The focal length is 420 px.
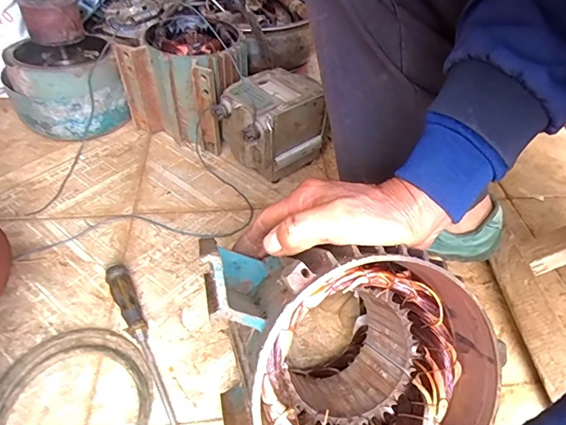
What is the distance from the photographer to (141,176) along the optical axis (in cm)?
69.4

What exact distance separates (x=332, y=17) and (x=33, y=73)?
0.501 m

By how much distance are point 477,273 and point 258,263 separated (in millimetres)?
372

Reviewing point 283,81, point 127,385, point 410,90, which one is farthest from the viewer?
point 283,81

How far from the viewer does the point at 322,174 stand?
72.0 centimetres

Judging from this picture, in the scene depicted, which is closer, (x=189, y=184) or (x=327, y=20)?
(x=327, y=20)

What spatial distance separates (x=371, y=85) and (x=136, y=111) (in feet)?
1.546

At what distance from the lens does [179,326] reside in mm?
513

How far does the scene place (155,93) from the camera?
71.4 cm

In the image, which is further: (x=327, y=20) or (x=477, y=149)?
(x=327, y=20)

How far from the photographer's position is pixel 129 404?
0.447 m

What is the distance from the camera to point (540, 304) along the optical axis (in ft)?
1.597

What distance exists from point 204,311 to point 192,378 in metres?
0.082

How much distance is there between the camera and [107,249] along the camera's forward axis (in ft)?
1.952

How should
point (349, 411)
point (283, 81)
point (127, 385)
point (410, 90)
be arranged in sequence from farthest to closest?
point (283, 81) > point (127, 385) > point (410, 90) > point (349, 411)

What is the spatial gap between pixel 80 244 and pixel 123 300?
143mm

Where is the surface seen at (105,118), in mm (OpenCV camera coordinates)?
(-297, -158, 739)

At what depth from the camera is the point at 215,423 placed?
0.434 metres

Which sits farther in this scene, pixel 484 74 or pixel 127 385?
pixel 127 385

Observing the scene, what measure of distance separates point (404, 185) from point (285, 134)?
0.365m

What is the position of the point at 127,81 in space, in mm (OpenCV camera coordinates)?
(-247, -209, 700)

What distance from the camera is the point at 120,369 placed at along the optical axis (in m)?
0.471

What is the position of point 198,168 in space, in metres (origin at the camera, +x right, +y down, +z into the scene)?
(-0.138, -0.074, 0.717)
